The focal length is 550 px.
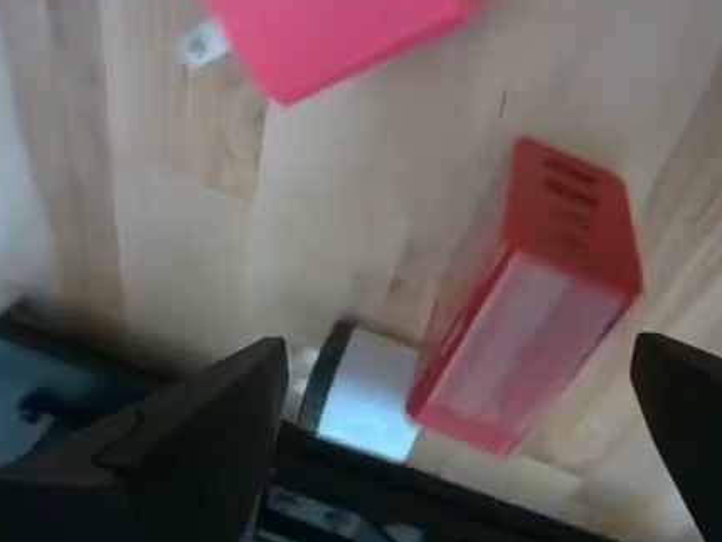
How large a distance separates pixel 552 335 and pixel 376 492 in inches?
5.52

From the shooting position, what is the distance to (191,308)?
19.9cm

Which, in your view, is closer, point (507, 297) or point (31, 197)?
point (507, 297)

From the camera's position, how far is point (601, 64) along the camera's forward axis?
112 mm

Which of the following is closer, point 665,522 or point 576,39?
point 576,39

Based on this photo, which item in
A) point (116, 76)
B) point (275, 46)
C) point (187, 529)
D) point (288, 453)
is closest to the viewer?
point (187, 529)

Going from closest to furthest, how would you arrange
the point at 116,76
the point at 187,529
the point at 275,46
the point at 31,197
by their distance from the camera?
the point at 187,529, the point at 275,46, the point at 116,76, the point at 31,197

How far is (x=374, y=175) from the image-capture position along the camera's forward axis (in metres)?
0.145

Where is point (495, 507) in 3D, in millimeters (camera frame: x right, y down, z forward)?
(55, 97, 219)

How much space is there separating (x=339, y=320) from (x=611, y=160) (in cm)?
9.8

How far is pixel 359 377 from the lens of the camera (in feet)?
0.530

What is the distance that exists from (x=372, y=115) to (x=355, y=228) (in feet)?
0.114

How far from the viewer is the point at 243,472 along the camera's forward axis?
8.9cm

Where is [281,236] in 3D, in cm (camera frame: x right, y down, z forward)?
(-2.3, -1.0, 16.7)

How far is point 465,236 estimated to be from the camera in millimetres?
146

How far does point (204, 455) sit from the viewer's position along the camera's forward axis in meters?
0.076

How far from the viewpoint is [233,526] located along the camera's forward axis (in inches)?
3.38

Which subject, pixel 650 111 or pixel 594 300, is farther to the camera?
pixel 650 111

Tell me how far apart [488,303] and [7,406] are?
0.204m

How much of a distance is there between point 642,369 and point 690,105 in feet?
0.195

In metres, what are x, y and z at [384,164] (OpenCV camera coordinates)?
(0.006, -0.028, 0.142)

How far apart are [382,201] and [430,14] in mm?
67

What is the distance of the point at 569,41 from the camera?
11.1 cm
